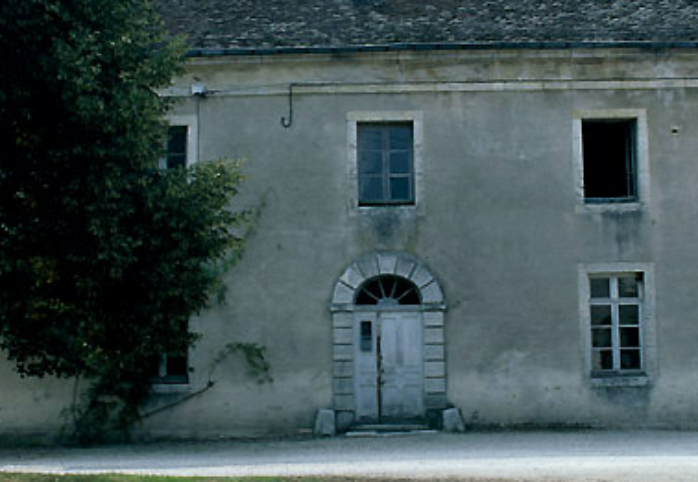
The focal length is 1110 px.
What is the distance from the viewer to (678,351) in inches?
635

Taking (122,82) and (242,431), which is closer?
(122,82)

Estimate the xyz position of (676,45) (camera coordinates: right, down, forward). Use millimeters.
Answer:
(4825, -2883, 16140)

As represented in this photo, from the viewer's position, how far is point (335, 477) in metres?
10.6

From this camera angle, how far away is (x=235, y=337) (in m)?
16.4

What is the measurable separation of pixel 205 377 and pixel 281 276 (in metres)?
1.84

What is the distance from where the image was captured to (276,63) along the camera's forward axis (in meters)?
16.5

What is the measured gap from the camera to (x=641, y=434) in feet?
50.7

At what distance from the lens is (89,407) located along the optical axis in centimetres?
1618

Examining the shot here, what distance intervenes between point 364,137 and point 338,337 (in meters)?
3.04

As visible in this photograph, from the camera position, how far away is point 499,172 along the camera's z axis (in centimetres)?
1650

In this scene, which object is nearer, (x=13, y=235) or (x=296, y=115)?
(x=13, y=235)

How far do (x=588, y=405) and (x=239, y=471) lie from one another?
6.24 m

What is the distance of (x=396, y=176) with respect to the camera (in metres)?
16.8

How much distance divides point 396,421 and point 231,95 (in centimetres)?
542

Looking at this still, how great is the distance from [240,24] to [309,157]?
2.28 metres

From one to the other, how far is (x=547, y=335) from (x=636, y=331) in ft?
4.52

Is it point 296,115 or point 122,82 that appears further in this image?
point 296,115

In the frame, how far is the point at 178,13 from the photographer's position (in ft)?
56.0

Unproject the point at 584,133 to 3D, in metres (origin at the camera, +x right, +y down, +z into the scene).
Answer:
(3.71, -1.69, 17.34)

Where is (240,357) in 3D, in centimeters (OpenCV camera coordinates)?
(-157, 170, 1633)
